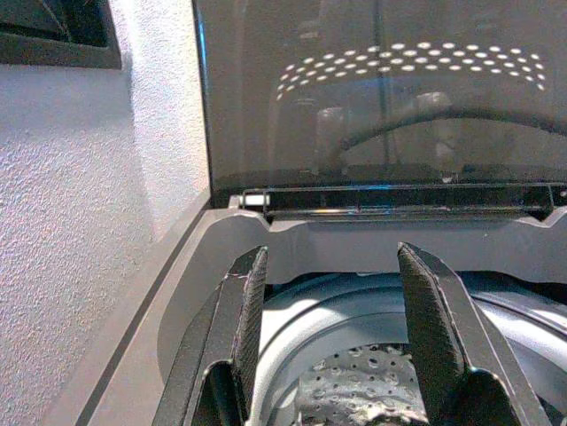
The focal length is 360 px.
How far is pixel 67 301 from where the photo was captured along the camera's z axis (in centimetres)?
38.9

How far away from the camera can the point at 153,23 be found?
1.618ft

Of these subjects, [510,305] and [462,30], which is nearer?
[462,30]

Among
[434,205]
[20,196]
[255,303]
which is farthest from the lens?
[434,205]

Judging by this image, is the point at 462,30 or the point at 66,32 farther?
the point at 66,32

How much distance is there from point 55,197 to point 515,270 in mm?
498

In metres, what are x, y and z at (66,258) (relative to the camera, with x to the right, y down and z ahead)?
(-0.237, 0.049, 0.391)

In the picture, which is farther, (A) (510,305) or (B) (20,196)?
(A) (510,305)

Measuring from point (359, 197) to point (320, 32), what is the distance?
170 millimetres

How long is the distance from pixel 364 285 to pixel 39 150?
0.39m

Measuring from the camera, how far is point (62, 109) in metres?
0.38

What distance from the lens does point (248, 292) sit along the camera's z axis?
0.08 meters

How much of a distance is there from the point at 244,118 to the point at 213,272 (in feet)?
0.53

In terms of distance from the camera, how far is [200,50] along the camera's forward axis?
355 millimetres

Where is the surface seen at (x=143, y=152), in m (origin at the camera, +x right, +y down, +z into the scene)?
(-0.226, -0.097, 0.572)

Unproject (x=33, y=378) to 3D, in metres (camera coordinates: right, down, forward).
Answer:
(-0.237, 0.155, 0.340)

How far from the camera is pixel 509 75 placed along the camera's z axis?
1.172 feet

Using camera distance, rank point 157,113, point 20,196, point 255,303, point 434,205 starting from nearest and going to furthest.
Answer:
point 255,303 < point 20,196 < point 434,205 < point 157,113

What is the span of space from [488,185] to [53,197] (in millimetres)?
453

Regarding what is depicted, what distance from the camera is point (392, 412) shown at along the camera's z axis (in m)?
0.58

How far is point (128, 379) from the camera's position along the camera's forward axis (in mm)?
198

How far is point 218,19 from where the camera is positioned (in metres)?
0.35

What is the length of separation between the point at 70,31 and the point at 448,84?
43.5 cm
